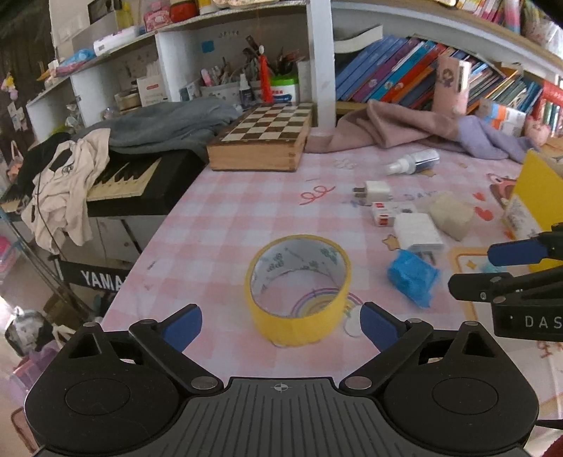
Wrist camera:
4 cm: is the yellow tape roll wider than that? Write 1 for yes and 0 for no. 1
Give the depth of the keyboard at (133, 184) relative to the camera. 40.1 cm
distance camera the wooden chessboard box 37.9 cm
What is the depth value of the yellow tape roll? 24.1 cm
